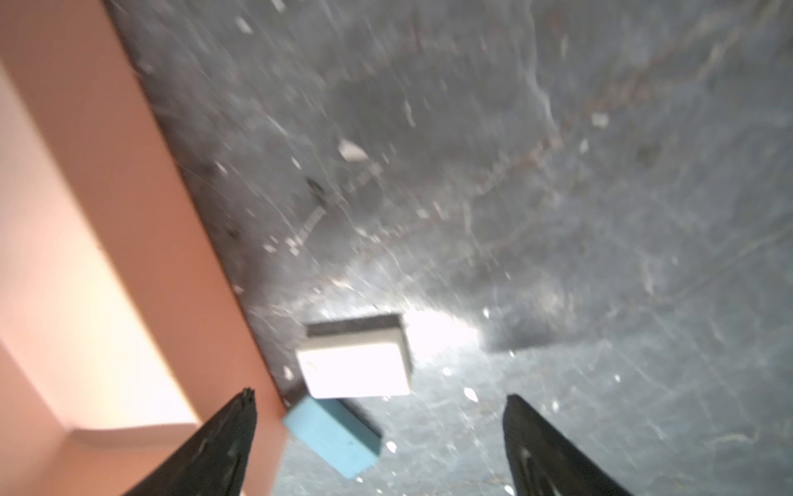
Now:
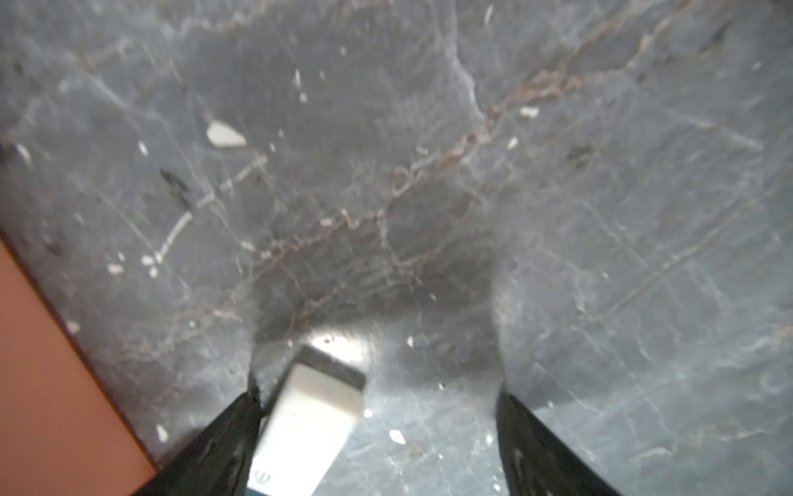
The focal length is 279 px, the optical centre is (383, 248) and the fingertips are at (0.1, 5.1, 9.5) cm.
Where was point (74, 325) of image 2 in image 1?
[239, 288]
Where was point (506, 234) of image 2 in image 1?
[576, 223]
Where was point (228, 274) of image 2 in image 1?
[346, 254]
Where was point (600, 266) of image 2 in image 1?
[670, 252]
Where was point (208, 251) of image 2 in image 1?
[333, 236]
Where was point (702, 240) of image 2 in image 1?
[782, 230]
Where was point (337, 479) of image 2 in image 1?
[417, 425]
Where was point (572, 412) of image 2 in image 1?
[639, 388]
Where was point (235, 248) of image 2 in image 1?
[353, 234]
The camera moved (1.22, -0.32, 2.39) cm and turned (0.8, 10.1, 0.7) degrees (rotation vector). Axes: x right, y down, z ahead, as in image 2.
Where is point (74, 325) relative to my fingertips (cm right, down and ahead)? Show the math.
In image 1: (239, 288)
Lens distortion: small
Corrected for the turn = (239, 288) rotated by (-0.8, -10.1, -0.7) degrees = (170, 299)
Parallax in x = 170 - 74 = 96 px
Pixels from centre = 170 - 383 = -213 px
Depth = (focal length × move right - pixels from centre × move ahead) / parallax = (279 × 1.22 - (-213) × 2.39) / 96 = (340.38 - (-509.07)) / 96 = 849.45 / 96 = 8.8 cm
Right of the camera = (x - centre x) × depth / focal length = (74 - 383) × 8.8 / 279 = -9.7 cm
Down from the camera = (y - centre y) × depth / focal length = (325 - 248) × 8.8 / 279 = 2.4 cm
Offset = (right, down, depth) - fingertips = (-9.7, 2.4, 8.8) - (0.1, 5.1, 9.5) = (-9.8, -2.7, -0.7) cm
If I closed now, would that point be between the fingertips? no
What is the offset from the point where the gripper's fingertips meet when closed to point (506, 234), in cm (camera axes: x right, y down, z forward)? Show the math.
In image 1: (576, 223)
Lens distortion: small
Corrected for the turn = (576, 223) rotated by (-0.8, -10.1, -0.7) degrees = (510, 227)
Parallax in y = 227 - 234 = -7 px, too small to triangulate
Estimated depth ≈ 7.8 cm
Right of the camera = (x - centre x) × depth / focal length = (506 - 383) × 7.8 / 279 = 3.4 cm
Down from the camera = (y - centre y) × depth / focal length = (234 - 248) × 7.8 / 279 = -0.4 cm
Offset = (right, down, depth) - fingertips = (3.4, -0.4, 7.8) - (0.1, 5.1, 9.5) = (3.3, -5.5, -1.7) cm
If I closed now, would that point be between the fingertips? no
